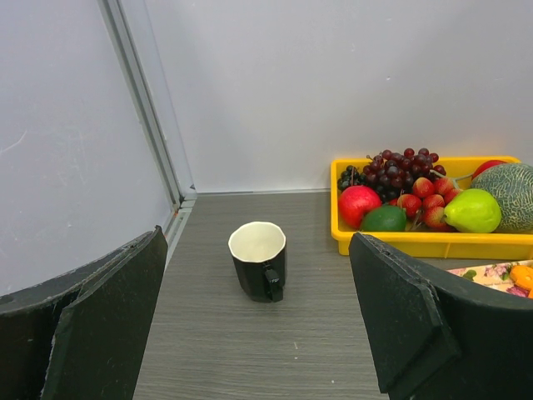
Q1. Is the black cup near (258, 245)'s width under 2 inches? True or false?
A1. False.

Q2. Please report the distance between the lens and the black cup near (258, 245). Give it in inches.
A2. About 20.2 inches.

Q3. Next: overall length of the black cup near (258, 245). Give it in inches.
A3. About 4.7 inches.

